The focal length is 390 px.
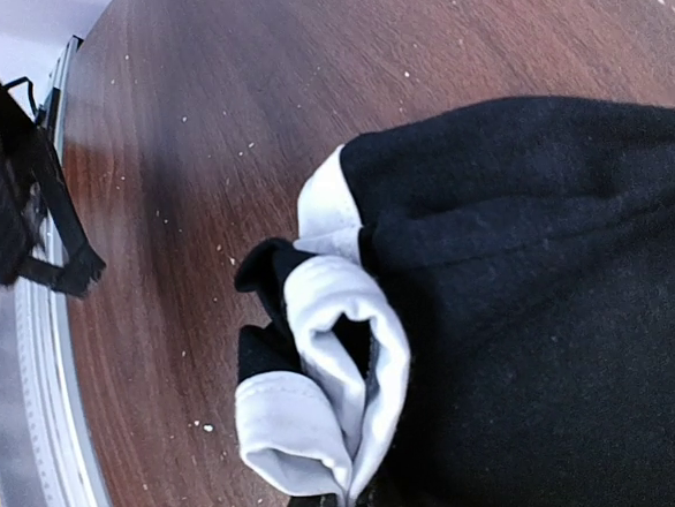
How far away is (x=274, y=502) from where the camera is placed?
0.374 feet

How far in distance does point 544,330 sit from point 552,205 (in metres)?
0.027

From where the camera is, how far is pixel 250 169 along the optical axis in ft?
0.471

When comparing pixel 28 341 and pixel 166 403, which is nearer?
pixel 166 403

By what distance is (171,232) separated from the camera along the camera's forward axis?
0.544 feet

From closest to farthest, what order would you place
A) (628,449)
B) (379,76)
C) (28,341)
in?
1. (628,449)
2. (379,76)
3. (28,341)

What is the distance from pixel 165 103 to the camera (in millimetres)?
193

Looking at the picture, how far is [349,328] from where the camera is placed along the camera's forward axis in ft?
0.255

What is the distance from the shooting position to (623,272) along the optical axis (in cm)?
6.8

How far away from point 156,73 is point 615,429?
27.3cm

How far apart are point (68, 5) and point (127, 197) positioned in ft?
1.386

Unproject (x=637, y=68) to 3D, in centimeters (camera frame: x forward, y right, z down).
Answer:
(7.6, 8.1, -5.0)

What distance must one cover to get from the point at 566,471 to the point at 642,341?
3.3 cm

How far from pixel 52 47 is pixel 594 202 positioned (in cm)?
64.2

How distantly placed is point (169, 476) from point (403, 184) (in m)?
0.157

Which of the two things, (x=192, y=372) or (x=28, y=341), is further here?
(x=28, y=341)

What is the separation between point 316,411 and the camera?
0.068 m

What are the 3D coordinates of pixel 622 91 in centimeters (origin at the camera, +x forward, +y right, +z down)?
(7.8, 7.5, -4.3)

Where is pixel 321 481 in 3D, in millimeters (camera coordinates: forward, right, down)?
(66, -3, 43)

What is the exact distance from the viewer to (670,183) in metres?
0.063

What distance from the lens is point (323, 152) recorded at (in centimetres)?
12.6

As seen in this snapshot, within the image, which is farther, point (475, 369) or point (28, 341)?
point (28, 341)

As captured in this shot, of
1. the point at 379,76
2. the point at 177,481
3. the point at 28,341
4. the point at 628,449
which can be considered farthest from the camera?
the point at 28,341
